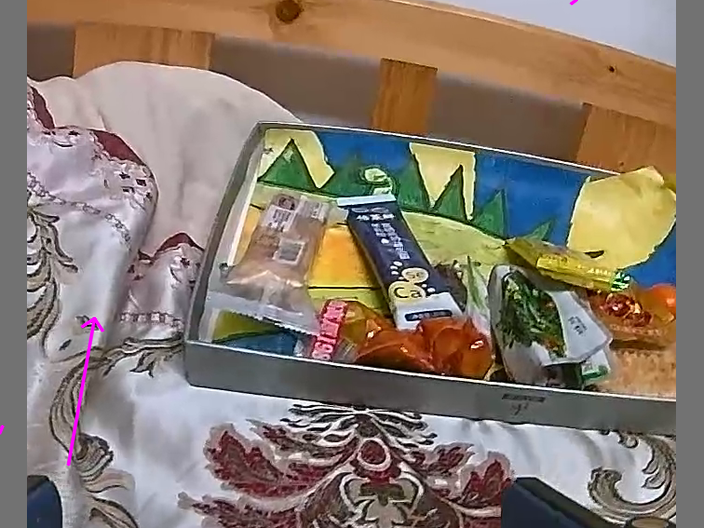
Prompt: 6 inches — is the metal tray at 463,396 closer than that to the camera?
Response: no

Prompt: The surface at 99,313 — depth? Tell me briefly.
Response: The depth is 13.8 inches.

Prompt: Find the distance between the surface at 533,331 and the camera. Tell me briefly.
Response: That's 14.9 inches.

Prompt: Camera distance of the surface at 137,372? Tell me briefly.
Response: Approximately 14.2 inches.

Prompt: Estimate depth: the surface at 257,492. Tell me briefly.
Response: Depth: 11.6 inches.

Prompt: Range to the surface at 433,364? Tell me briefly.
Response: Roughly 13.9 inches.

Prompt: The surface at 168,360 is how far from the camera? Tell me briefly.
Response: I'd estimate 14.8 inches.

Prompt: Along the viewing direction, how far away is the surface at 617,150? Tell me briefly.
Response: About 23.7 inches.

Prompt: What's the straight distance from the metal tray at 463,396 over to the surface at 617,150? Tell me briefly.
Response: 13.8 inches or so.

